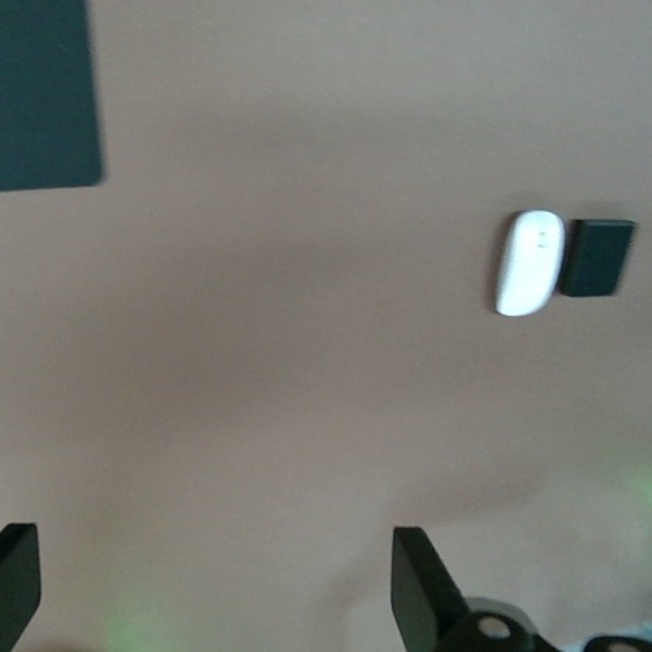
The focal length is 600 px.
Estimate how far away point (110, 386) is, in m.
0.554
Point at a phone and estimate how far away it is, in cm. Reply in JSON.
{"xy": [597, 256], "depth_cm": 63.7}
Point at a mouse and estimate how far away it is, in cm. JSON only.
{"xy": [528, 262], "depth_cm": 61.2}
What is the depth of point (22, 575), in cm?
14.2
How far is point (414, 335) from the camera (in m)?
0.631
